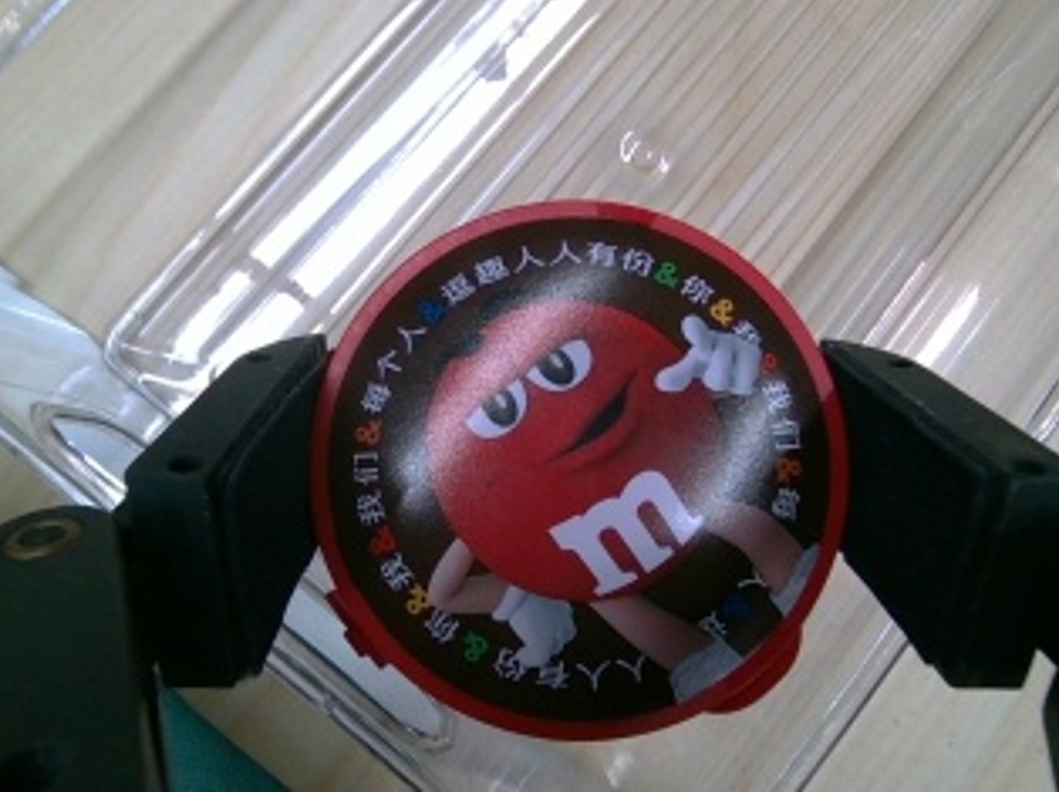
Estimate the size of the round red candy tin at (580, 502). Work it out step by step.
Real size: about 5.4 cm
Opposite edges: (580, 203), (580, 736)
Size in pixels = 736 - 203 = 533 px
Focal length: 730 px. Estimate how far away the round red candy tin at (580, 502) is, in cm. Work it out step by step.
Distance = focal length * real size / size in pixels = 730 * 5.4 / 533 = 7.4 cm
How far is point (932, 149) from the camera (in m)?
0.195
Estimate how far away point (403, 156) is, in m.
0.192
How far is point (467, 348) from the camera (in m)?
0.075
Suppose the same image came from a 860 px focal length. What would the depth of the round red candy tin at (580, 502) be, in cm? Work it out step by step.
Distance = focal length * real size / size in pixels = 860 * 5.4 / 533 = 8.7 cm
